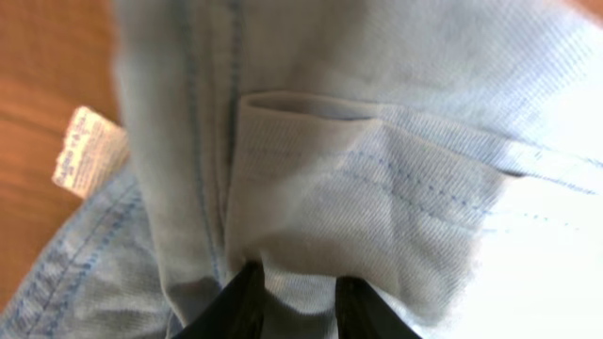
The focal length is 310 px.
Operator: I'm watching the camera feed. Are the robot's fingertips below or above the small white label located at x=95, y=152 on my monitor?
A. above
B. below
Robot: B
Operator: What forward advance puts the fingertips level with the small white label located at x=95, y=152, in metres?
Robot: 0.010 metres
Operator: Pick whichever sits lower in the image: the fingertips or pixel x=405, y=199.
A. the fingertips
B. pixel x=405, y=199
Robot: A
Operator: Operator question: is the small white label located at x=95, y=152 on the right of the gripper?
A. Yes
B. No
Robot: B
